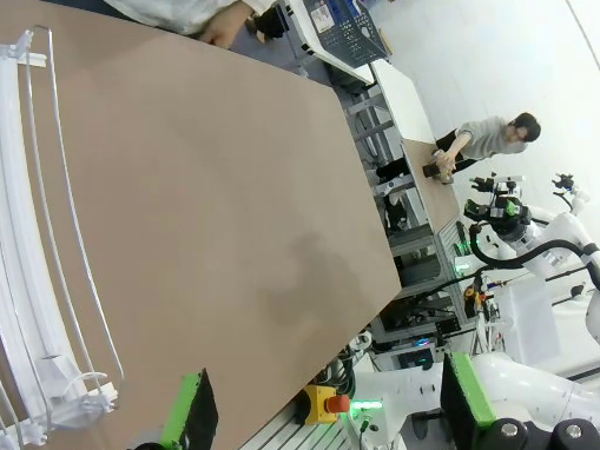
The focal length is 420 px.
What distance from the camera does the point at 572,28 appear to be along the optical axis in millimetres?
3457

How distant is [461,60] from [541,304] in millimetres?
2789

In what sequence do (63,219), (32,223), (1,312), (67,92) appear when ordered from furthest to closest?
1. (67,92)
2. (63,219)
3. (32,223)
4. (1,312)

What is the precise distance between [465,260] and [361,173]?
62.05 inches

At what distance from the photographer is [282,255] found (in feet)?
2.306

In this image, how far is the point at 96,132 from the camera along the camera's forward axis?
450 millimetres

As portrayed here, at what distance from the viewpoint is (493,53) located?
3.940m

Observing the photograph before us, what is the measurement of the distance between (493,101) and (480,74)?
326mm

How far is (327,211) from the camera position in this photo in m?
0.897

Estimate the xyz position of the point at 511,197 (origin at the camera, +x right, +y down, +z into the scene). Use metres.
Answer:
(0.472, -0.068, 0.875)

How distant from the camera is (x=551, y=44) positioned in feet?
11.817

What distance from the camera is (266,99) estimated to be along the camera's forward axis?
82.3 centimetres

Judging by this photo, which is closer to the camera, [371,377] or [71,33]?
[71,33]

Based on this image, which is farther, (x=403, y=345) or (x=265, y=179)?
(x=403, y=345)

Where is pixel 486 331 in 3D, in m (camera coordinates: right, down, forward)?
(1.208, 0.682, 2.521)

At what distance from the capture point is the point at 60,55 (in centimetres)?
42.6

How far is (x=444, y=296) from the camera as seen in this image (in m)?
2.642

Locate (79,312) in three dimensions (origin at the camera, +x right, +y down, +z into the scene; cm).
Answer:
(-21.5, 8.2, 37.1)

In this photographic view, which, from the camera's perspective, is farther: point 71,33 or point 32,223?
point 71,33

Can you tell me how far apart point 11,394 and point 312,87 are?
3.133 feet

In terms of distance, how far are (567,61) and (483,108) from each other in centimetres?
106.6

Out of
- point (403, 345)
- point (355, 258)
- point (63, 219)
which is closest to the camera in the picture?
point (63, 219)

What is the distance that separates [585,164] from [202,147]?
421.0 centimetres
